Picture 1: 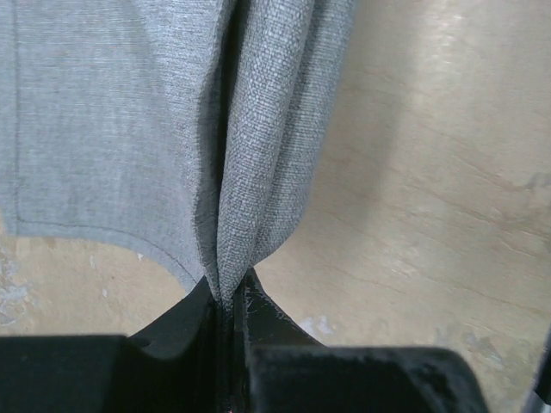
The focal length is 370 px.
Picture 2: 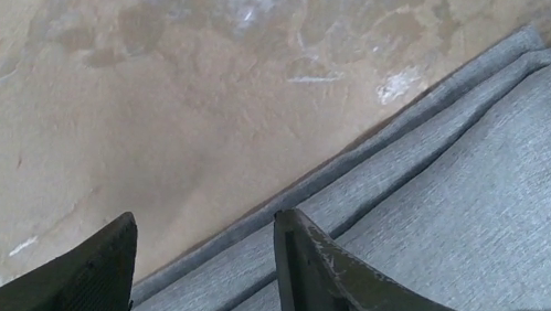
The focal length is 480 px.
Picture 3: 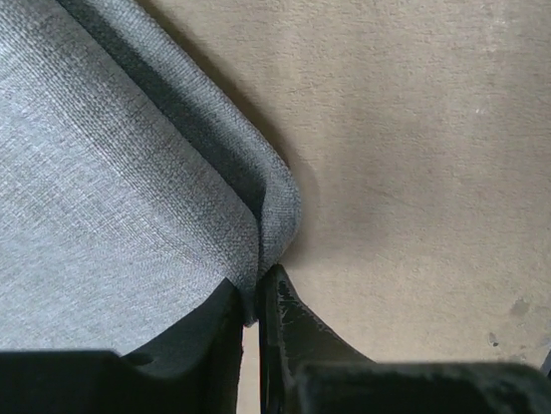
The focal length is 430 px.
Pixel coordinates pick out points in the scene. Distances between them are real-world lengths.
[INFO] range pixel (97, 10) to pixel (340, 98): 6.5 cm
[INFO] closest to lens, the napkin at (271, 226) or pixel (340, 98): pixel (340, 98)
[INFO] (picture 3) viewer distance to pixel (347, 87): 11.0 cm
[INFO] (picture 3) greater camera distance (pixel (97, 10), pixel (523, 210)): pixel (523, 210)
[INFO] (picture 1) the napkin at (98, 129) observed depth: 21.2 cm
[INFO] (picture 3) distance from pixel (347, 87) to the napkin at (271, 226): 5.2 cm
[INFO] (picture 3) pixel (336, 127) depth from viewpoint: 11.7 cm
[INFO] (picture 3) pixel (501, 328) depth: 16.4 cm
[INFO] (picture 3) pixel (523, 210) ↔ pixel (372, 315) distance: 6.7 cm
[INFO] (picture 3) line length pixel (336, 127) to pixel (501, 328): 10.9 cm
